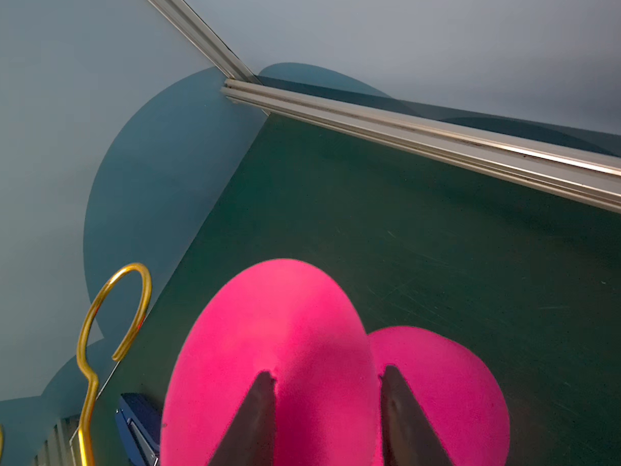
Query: How distant is the spot at (3, 415) from the spot at (245, 166), in centimeters? Answer in JSON.
Result: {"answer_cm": 59.9}
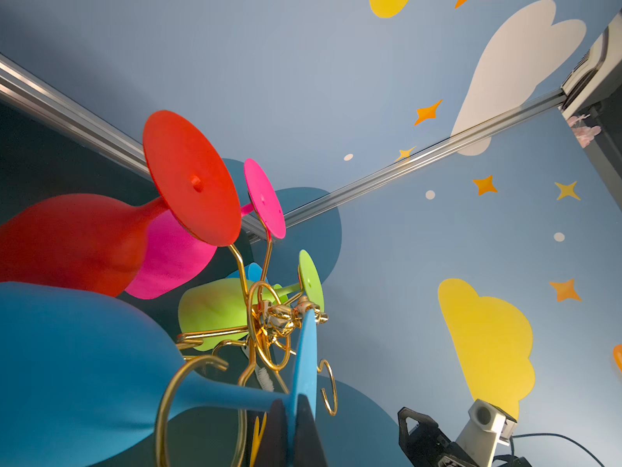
Query: How distant is the spot at (194, 172) from the spot at (58, 138), in centimeters? Answer in JSON.
Result: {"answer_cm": 40.5}
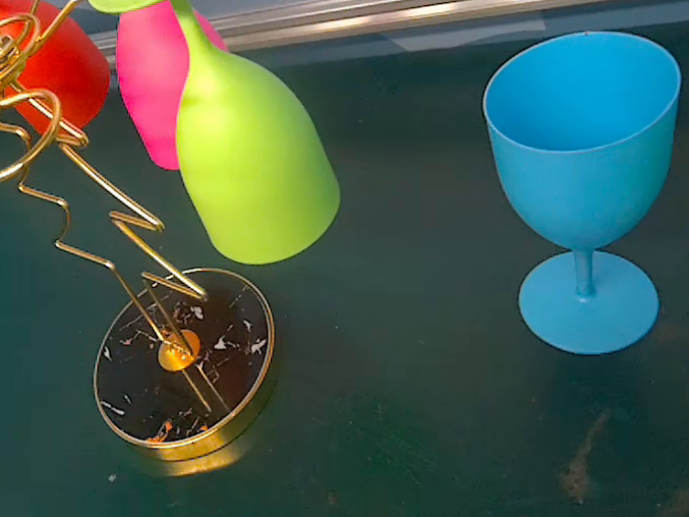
Query: How distant is the spot at (237, 368) from the spot at (659, 129), in centimeters? Answer in JSON.
Result: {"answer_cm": 28.9}
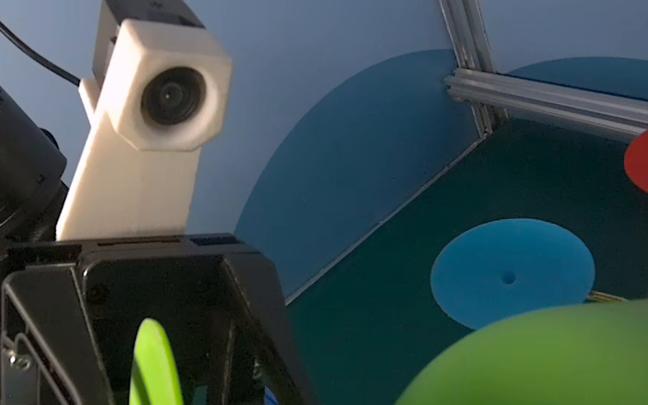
Query: How distant is the spot at (254, 30) from the spot at (483, 62), in centimeters? Answer in JSON.
Result: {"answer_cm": 38.1}
